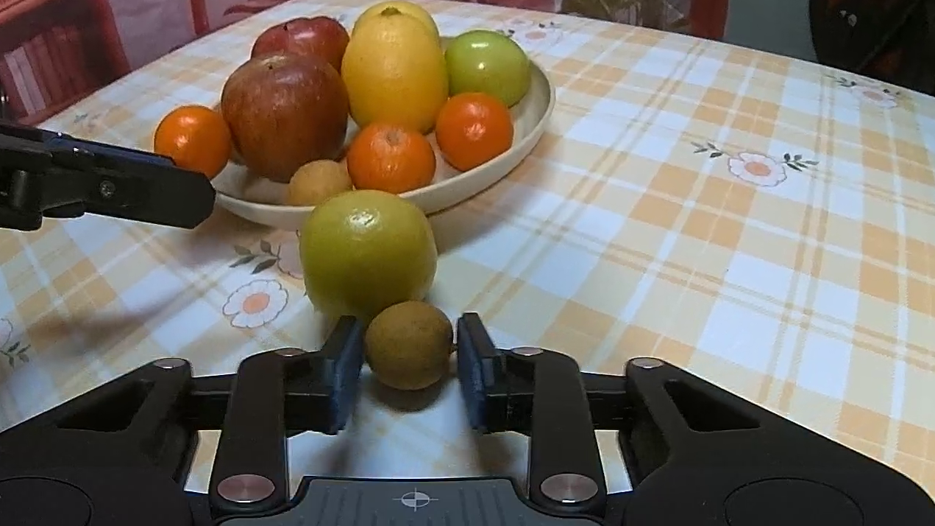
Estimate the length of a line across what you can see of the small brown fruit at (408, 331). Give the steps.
True size ~ 2.6 cm
Opposite edges: (408, 300), (408, 391)
Apparent size = 391 - 300 = 91 px
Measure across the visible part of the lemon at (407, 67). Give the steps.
True size ~ 5.1 cm
Opposite edges: (341, 67), (446, 67)
Apparent size = 446 - 341 = 105 px
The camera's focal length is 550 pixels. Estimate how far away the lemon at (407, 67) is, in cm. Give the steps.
Distance = focal length * true size / apparent size = 550 * 5.1 / 105 = 26.7 cm
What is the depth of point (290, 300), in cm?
20.9
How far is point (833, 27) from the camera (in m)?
1.000
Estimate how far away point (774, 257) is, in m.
0.181
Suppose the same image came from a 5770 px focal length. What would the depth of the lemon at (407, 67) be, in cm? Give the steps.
Distance = focal length * true size / apparent size = 5770 * 5.1 / 105 = 280.3 cm
